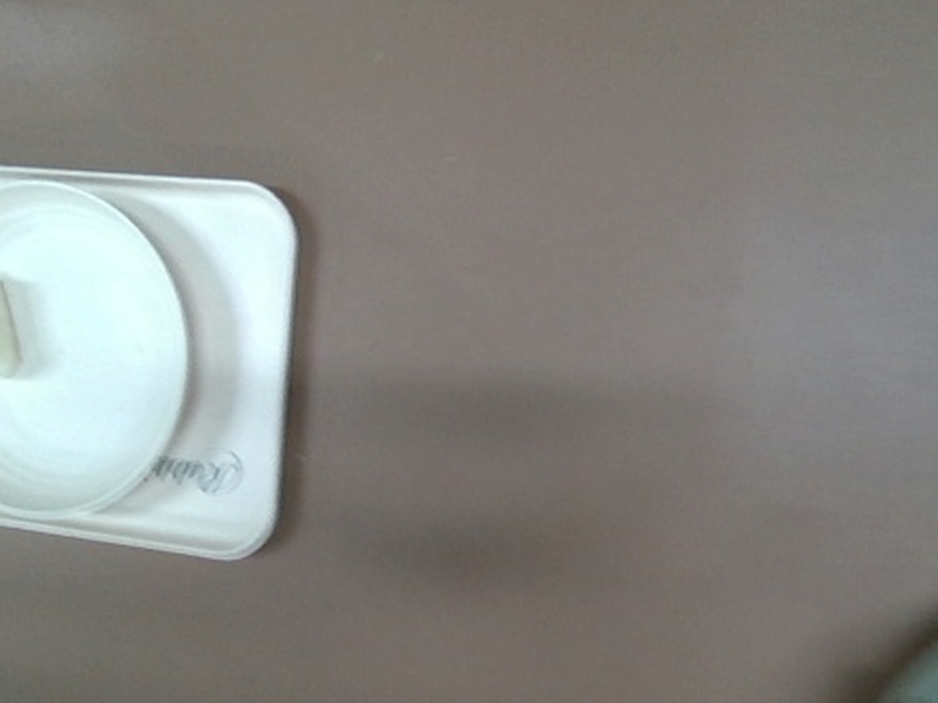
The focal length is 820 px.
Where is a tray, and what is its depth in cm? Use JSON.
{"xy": [244, 385], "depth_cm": 48.3}
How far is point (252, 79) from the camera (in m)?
0.47
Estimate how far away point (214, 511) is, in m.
0.49
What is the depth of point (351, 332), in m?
0.47
